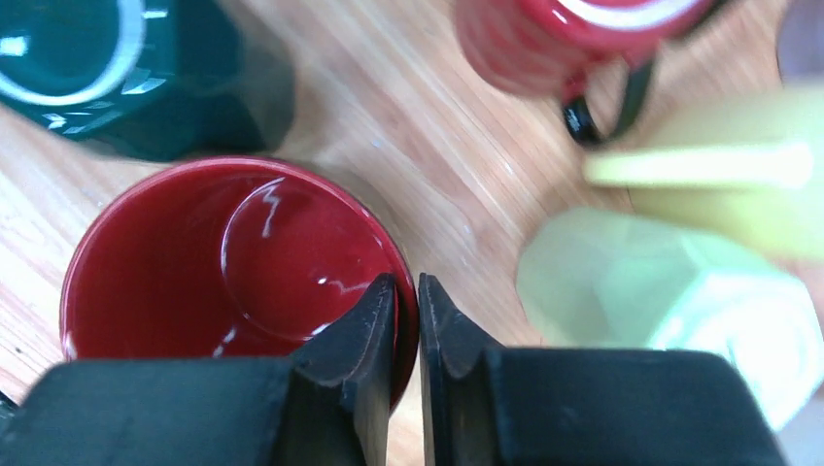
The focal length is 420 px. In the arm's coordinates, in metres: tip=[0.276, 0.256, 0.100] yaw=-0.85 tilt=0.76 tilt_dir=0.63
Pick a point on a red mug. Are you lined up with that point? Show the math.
Red mug: at (235, 251)
Spot straight below the gripper: (391, 281)
Offset right in the image ≈ -0.064 m
Offset up in the image ≈ 0.007 m
Image right, in the arm's axes = (cos(yaw), sin(yaw)) = (cos(-0.85), sin(-0.85)) = (0.660, -0.751)
Image up, in the arm's axes = (-sin(yaw), cos(yaw)) = (0.751, 0.660)
Move = offset right · image right + offset up · image up = -0.064 · (0.660, -0.751) + 0.007 · (0.751, 0.660) = (-0.037, 0.053) m
Goal = tip + move = (0.276, 0.256) + (-0.037, 0.053) = (0.239, 0.309) m
Length of the move = √((-0.037)² + 0.053²) = 0.065 m
Lined up (within 0.02 m)? 0.065 ≥ 0.02, so no
